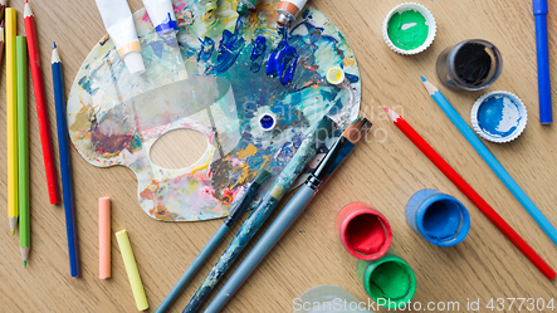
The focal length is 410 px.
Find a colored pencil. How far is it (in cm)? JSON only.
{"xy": [23, 147], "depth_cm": 31.2}
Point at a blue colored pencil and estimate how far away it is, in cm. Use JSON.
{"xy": [66, 161], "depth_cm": 30.9}
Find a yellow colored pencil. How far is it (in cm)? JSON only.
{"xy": [10, 113], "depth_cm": 31.2}
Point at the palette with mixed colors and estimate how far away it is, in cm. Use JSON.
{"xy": [211, 101], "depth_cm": 31.0}
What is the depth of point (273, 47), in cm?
31.1
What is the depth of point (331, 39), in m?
0.31
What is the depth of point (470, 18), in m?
0.31
